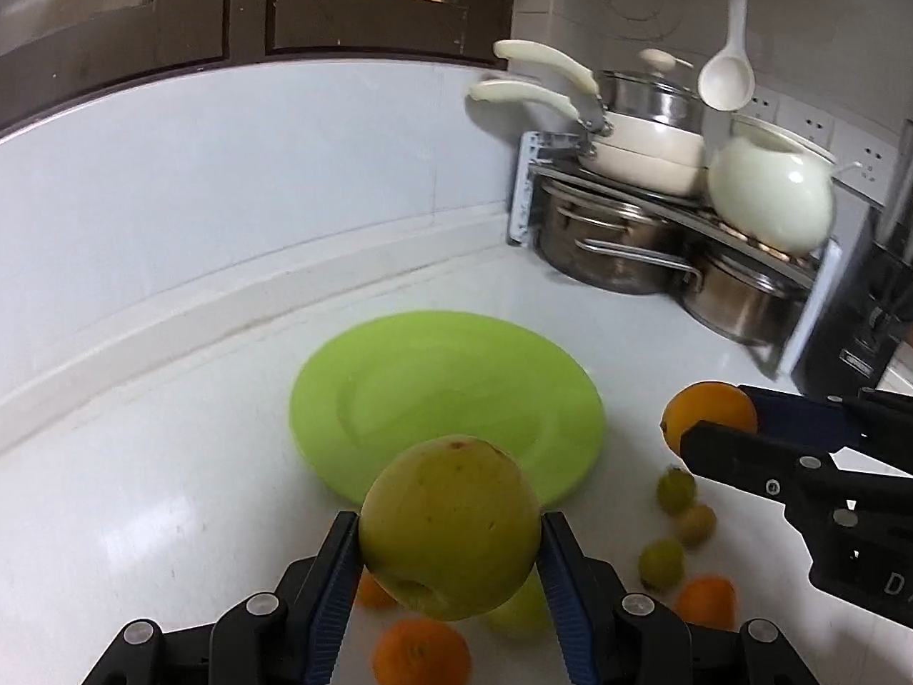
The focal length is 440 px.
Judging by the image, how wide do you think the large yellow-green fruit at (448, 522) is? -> Roughly 4.5 cm
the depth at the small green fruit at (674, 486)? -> Roughly 25.1 cm
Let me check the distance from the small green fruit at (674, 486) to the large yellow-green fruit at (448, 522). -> Roughly 21.3 cm
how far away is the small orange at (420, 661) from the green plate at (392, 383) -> Roughly 21.6 cm
